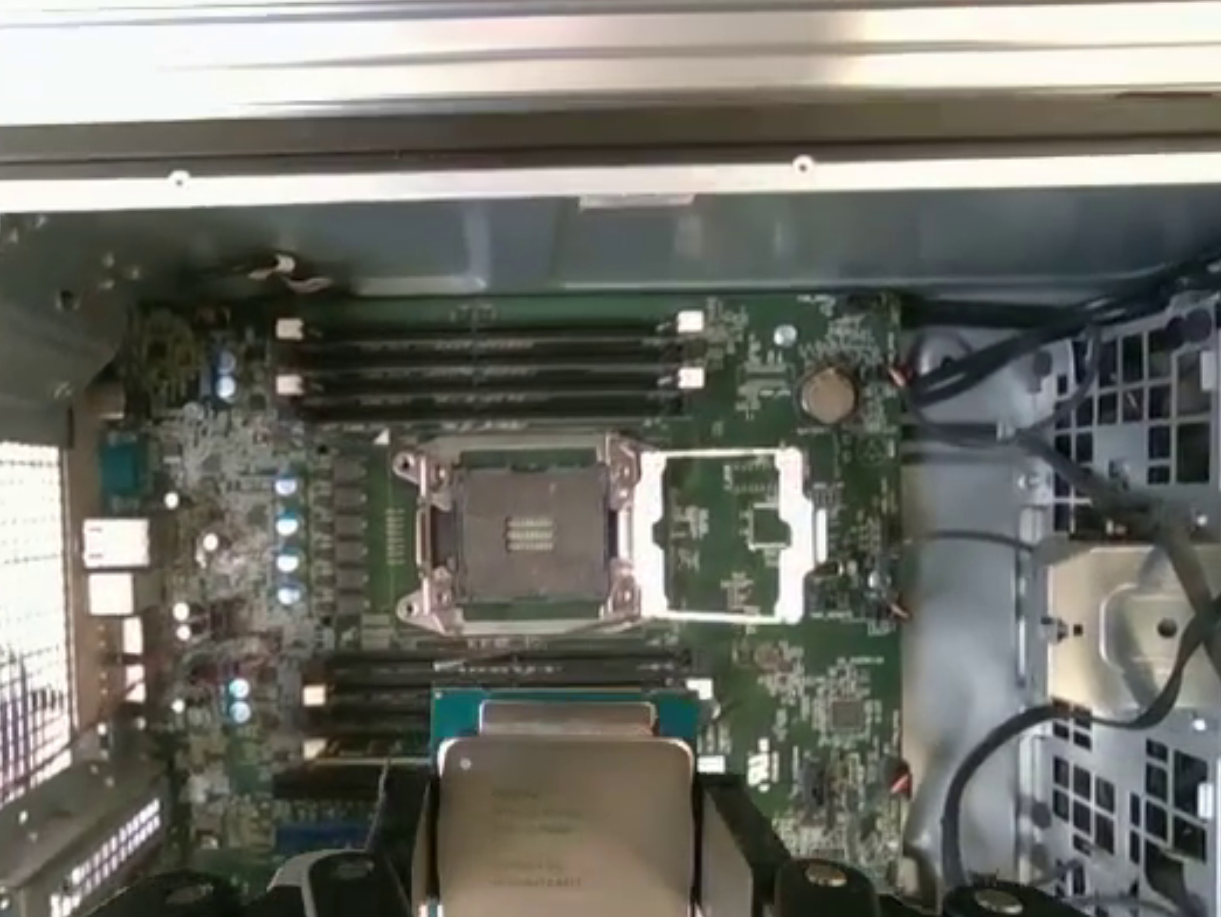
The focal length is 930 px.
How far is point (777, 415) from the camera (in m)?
0.356
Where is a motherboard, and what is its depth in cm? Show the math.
Pixel: (410, 499)
Opposite edges: (166, 593), (898, 585)
Apparent span = sqrt((898 - 166)**2 + (593 - 585)**2) = 732 px
Real span ~ 28.3 cm
Depth = focal length * real span / apparent span = 930 * 28.3 / 732 = 36.0 cm
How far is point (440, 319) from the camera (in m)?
0.355
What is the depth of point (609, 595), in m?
0.354
